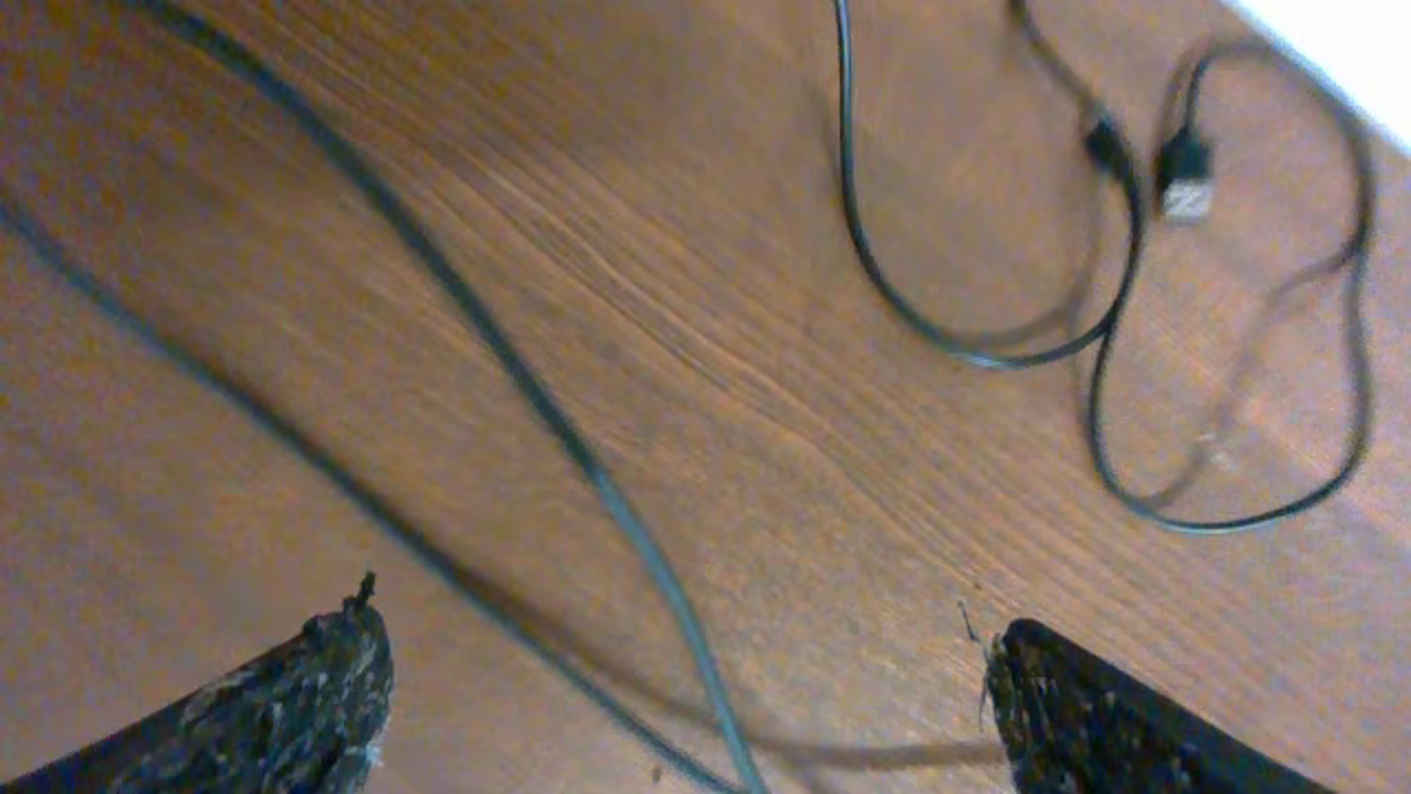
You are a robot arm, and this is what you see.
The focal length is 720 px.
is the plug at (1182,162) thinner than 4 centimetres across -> yes
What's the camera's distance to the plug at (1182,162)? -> about 25.1 centimetres
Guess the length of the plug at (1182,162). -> about 3.4 centimetres
